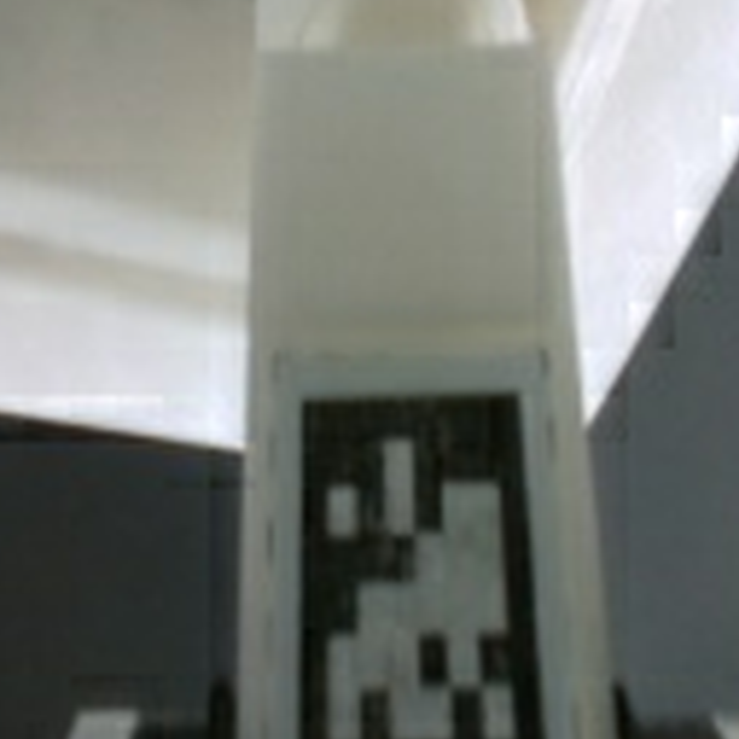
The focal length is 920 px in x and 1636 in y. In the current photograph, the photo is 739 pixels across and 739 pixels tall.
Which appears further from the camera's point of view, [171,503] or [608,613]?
[608,613]

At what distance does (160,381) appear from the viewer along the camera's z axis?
0.139 m

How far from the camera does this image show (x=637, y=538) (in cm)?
23.4

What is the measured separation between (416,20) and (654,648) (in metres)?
0.195

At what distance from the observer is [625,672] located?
0.273 meters

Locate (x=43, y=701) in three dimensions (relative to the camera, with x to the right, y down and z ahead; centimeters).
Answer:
(-9.3, 5.3, 26.3)

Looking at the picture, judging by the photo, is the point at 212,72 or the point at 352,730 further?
the point at 212,72

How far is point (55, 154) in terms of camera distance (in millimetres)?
119

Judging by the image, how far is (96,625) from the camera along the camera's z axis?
0.795 ft

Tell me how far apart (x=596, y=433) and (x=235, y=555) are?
89 mm

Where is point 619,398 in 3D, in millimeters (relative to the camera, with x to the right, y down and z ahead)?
(55, 4, 203)

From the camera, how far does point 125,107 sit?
0.125 metres

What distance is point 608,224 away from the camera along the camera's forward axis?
126 millimetres

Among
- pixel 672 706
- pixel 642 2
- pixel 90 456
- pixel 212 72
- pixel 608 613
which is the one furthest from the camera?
pixel 672 706

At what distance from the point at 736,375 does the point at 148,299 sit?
13.2 centimetres

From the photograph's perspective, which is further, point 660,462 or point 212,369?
point 660,462

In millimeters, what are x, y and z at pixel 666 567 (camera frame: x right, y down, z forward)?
(77, 29, 242)

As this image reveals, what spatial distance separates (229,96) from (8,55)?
0.030 metres

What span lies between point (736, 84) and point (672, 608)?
156mm

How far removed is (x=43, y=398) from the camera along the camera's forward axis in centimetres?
13.9

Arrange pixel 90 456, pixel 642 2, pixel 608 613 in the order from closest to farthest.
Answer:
pixel 642 2
pixel 90 456
pixel 608 613

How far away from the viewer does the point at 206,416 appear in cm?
14.3
